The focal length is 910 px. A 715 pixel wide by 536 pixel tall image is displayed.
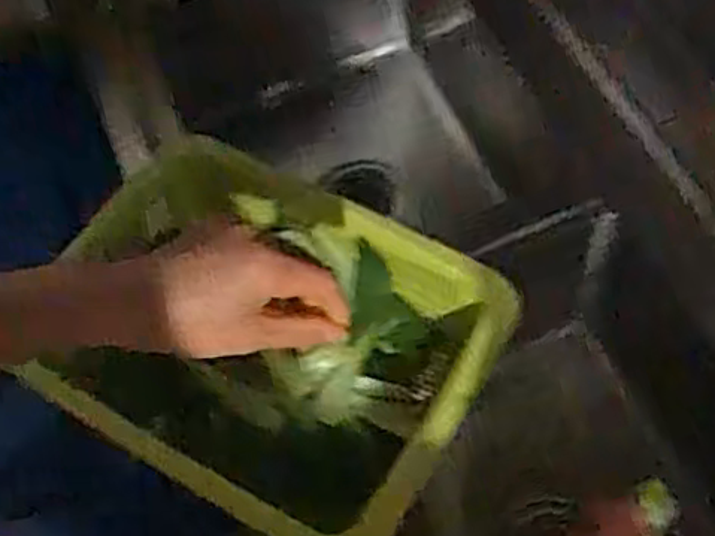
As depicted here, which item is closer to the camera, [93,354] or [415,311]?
[93,354]

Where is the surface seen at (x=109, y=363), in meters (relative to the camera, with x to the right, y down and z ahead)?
(-0.168, 0.065, 0.629)

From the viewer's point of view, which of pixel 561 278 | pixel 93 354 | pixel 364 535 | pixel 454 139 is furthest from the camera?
pixel 454 139

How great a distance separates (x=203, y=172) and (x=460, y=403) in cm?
29.6

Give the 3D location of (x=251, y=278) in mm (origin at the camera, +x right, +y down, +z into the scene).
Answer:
(-55, 5, 481)

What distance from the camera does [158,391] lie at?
63.8 cm

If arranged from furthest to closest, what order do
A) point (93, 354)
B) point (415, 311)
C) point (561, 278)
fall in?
point (561, 278) > point (415, 311) > point (93, 354)

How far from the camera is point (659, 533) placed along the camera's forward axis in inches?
17.20

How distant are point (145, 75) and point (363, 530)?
558mm

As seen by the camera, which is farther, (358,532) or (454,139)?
(454,139)

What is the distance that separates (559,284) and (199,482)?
0.436 metres

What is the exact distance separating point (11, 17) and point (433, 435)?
59.1 centimetres

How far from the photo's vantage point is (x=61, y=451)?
0.629 metres

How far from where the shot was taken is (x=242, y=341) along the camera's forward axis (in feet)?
1.645

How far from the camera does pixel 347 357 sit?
0.670m

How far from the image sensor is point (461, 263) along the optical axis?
26.54 inches

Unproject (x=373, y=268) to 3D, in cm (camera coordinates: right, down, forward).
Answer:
(1.3, 0.0, 69.5)

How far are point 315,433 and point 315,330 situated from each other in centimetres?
15.6

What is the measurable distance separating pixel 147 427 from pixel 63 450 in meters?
0.056

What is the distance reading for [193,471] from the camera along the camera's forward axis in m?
0.599

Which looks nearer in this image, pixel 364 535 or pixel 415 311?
pixel 364 535

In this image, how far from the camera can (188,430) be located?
651 mm

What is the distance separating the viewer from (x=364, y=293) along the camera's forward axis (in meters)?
0.698
